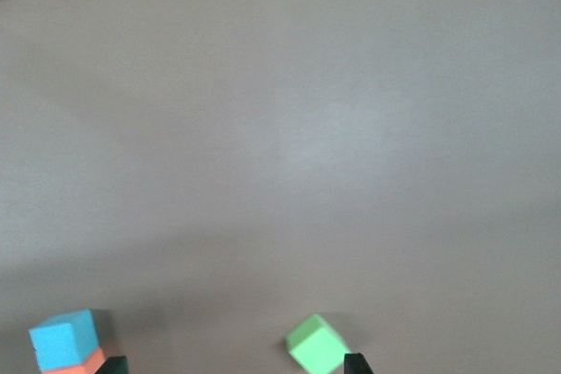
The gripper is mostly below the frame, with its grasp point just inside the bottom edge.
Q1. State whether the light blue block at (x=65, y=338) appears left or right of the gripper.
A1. Left.

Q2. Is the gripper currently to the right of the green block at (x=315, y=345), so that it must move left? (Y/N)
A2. N.

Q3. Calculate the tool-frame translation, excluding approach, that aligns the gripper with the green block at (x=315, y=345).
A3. Right 8.7cm / down 14.3cm.

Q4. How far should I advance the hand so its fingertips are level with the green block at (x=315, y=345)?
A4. 32.4cm.

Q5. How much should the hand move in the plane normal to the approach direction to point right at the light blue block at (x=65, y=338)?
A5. Left 25.4cm / down 13.1cm.

